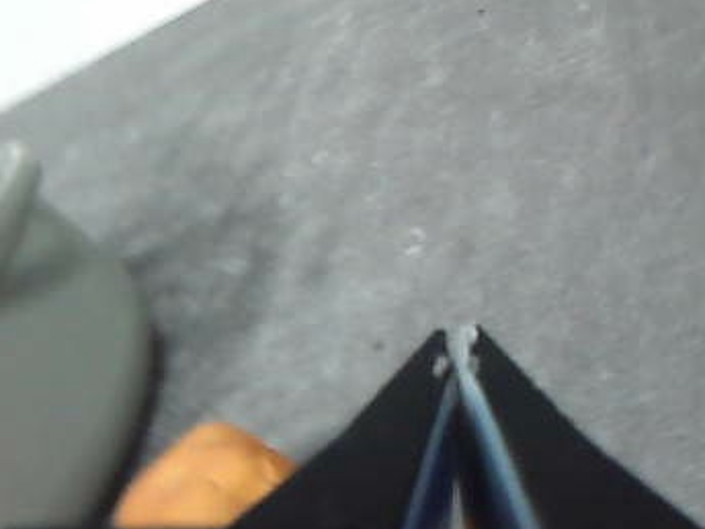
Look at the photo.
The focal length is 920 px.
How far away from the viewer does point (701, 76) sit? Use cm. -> 34.4 cm
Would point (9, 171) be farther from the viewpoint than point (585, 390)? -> yes
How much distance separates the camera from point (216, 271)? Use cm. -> 46.6 cm
